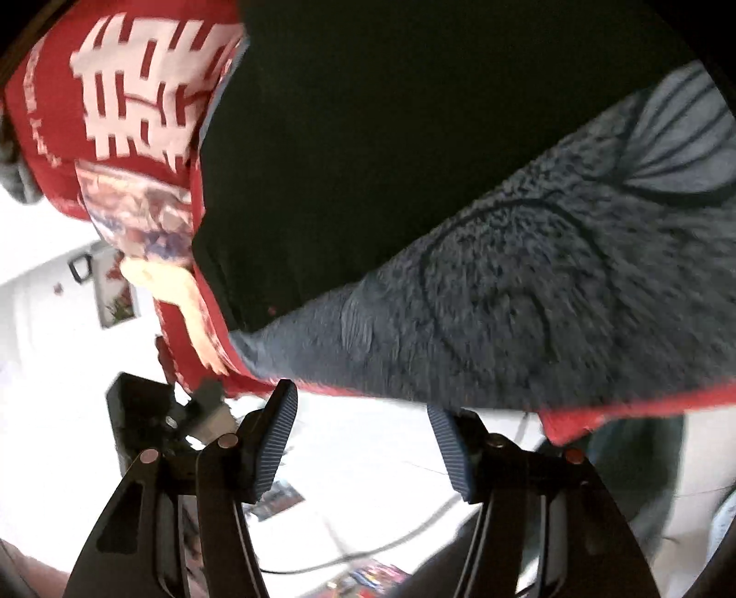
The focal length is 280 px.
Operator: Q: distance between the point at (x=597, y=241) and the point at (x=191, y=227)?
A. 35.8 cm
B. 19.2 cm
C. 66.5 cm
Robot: C.
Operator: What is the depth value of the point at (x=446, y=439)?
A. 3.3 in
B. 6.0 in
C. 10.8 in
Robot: A.
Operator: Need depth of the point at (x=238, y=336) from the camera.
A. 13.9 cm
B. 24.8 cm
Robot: B.
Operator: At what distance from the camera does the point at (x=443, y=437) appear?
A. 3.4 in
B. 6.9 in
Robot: A.
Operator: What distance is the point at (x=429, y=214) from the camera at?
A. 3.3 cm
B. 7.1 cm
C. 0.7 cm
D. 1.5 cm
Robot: B.
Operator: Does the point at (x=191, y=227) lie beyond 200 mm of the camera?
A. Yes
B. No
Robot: A.
